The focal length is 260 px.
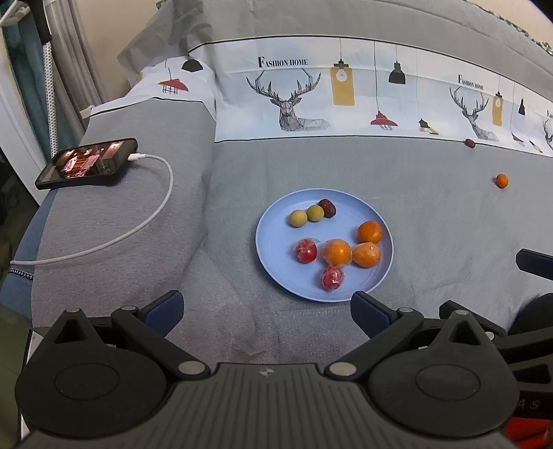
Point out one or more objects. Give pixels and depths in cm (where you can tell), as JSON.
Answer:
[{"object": "phone", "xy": [86, 163], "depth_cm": 25.8}, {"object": "printed pillow band", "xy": [346, 93]}, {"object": "white charging cable", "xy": [136, 229]}, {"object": "light blue plate", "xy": [277, 221], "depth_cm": 39.2}, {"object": "dark red date", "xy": [327, 208], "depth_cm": 39.4}]

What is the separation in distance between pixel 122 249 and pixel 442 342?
251mm

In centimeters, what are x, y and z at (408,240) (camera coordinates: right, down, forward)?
(22.3, 1.6, 36.8)

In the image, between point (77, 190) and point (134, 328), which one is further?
point (77, 190)

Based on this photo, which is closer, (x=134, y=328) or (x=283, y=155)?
(x=134, y=328)

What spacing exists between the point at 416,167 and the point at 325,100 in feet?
0.957

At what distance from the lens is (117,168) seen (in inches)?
9.83

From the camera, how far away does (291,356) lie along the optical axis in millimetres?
278

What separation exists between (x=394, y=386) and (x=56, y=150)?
768 millimetres

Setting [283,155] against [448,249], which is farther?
[283,155]

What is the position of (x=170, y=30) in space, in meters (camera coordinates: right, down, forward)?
(-0.274, -0.560, 0.514)

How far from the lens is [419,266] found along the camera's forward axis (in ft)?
1.106

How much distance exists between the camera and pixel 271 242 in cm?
36.9

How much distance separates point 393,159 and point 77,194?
1.875 ft

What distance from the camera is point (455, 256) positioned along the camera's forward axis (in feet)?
1.118

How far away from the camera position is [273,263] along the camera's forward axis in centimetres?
34.8

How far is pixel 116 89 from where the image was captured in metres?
0.745

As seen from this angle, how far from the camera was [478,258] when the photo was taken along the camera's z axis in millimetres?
330
